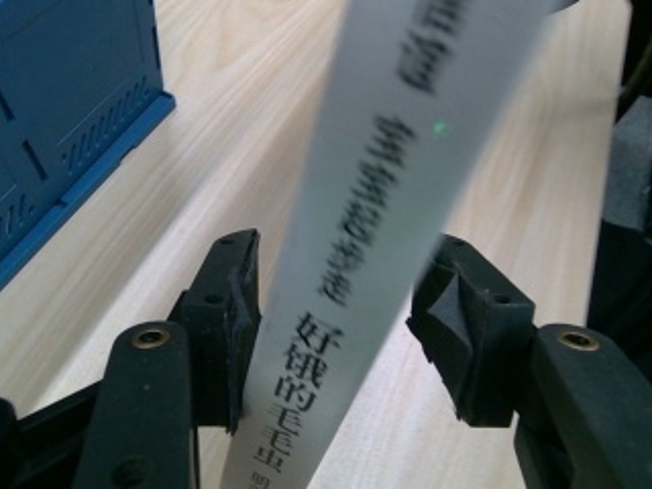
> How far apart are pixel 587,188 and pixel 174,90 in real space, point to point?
I get 0.254 meters.
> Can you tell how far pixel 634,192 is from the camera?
Depth: 1.224 meters.
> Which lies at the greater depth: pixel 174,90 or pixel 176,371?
Pixel 174,90 is further away.
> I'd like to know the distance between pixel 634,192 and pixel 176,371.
roughly 1.446 meters
